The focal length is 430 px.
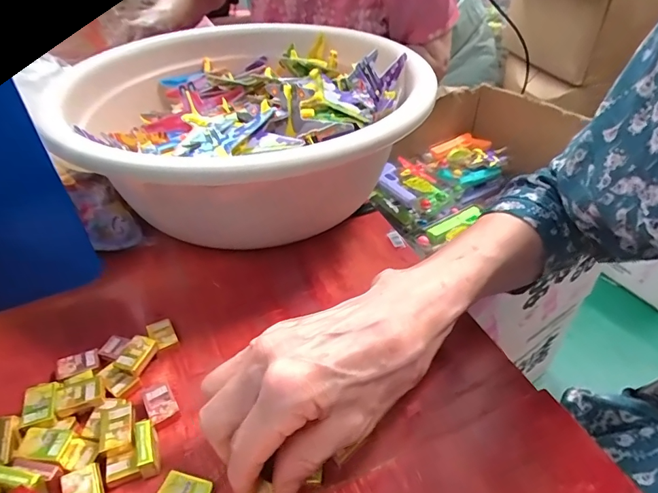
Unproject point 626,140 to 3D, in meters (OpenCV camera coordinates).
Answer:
(0.160, -0.057, 0.229)

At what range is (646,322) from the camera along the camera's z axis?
3.846 ft

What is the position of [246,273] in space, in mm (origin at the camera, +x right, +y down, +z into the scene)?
(-68, 22, 349)

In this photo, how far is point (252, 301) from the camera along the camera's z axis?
0.328 m

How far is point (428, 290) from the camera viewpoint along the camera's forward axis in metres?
0.225

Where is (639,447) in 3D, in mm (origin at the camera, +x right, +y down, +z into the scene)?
(188, 122, 258)

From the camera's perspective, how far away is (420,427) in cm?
24.8

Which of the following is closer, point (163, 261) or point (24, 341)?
point (24, 341)

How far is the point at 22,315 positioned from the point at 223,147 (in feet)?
0.630

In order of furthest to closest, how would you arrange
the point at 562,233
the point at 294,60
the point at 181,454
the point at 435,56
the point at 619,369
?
the point at 619,369
the point at 435,56
the point at 294,60
the point at 562,233
the point at 181,454

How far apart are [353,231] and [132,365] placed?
212 millimetres

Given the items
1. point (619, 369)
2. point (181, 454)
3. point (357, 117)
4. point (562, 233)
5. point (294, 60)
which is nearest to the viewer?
point (181, 454)

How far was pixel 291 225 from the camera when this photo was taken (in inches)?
13.17

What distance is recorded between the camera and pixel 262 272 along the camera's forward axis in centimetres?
35.0

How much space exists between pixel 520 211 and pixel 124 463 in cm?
28.5

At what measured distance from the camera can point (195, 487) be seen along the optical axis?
21.6cm

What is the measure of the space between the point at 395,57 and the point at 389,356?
0.984 ft

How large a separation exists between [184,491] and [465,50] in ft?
8.378

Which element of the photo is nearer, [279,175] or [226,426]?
[226,426]

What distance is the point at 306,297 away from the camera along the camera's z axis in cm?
32.7

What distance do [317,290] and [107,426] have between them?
0.534 ft

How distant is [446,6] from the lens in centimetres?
71.3

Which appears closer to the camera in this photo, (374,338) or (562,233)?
(374,338)
